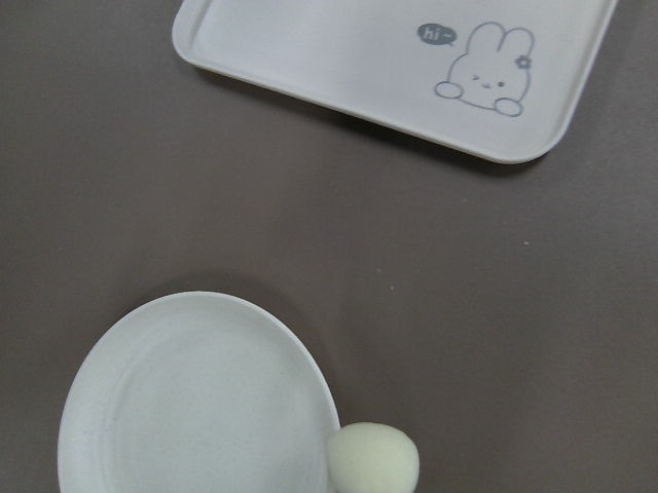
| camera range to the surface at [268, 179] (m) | 0.352 |
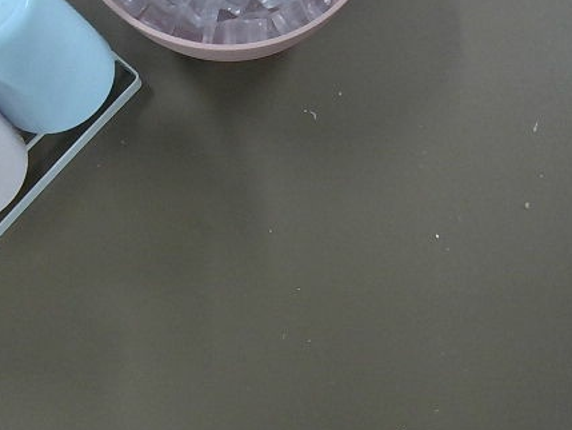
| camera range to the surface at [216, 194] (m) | 0.444 |
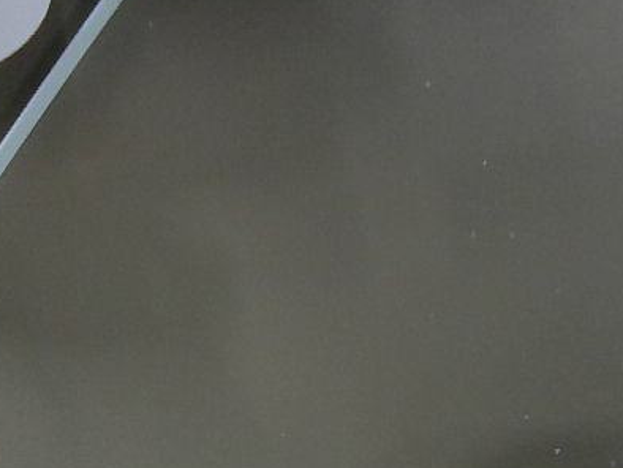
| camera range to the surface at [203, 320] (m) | 0.325 |
